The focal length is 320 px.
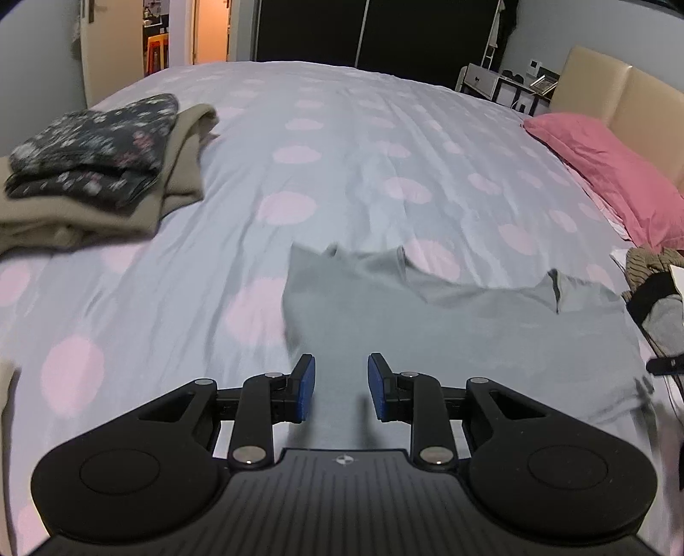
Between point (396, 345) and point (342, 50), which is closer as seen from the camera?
point (396, 345)

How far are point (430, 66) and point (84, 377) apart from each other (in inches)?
95.90

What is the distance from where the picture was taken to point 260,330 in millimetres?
239

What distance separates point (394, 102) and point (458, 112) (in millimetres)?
244

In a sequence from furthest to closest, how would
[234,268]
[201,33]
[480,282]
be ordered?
[201,33] → [480,282] → [234,268]

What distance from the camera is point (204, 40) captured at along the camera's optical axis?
2.30 metres

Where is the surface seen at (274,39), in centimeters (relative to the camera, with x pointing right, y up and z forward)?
(-48.5, 169.1, 167.7)

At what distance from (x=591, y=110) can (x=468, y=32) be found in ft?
3.94

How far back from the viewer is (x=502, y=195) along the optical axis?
0.49 m

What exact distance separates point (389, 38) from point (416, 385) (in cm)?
235.6

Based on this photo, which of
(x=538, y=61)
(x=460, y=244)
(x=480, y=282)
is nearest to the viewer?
(x=480, y=282)

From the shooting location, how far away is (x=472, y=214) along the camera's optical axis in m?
0.42

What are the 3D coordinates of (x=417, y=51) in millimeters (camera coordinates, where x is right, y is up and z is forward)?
(513, 1628, 1738)

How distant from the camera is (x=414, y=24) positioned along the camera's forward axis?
159.3 cm

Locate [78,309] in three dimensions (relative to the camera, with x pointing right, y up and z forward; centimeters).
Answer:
(-24.3, -2.4, 21.2)

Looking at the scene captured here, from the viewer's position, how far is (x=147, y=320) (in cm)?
22.3

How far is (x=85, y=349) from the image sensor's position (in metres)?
0.19

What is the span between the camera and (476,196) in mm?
467

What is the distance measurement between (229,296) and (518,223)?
1.385 ft

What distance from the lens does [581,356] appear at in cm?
27.1

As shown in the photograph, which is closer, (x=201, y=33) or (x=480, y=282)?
(x=480, y=282)

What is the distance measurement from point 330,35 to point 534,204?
1.99 meters

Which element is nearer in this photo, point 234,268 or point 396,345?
point 396,345
